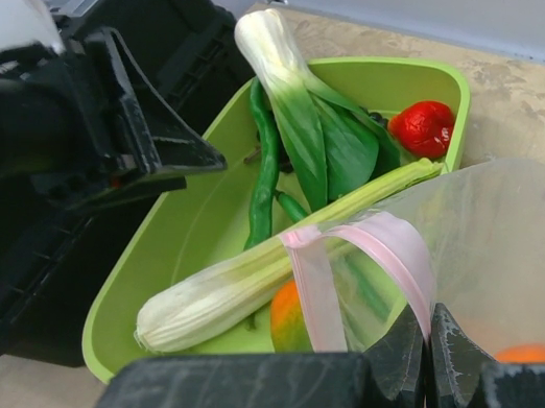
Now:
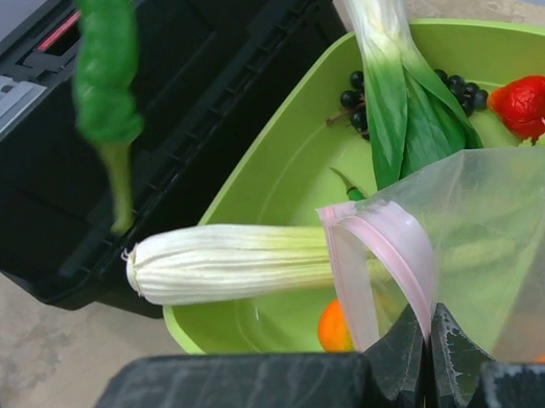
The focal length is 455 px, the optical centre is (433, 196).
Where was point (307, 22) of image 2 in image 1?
[217, 67]
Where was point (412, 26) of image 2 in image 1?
[311, 63]
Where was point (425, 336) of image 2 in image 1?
on the gripper
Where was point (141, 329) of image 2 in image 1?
[60, 380]
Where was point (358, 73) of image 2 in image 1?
[269, 111]
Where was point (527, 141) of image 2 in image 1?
[425, 158]
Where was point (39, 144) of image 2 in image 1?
out of view
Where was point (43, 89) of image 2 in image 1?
out of view
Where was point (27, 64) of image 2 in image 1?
out of view
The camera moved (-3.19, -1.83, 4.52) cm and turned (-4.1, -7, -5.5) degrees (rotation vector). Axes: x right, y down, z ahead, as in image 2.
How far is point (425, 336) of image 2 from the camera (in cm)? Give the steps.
Same point in image 1: it moves with the camera, so can't triangulate
Estimated depth: about 11.1 cm
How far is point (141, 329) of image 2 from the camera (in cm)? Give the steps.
Same point in image 1: (60, 380)
Lens distortion: too large to triangulate
Estimated depth: about 45.3 cm
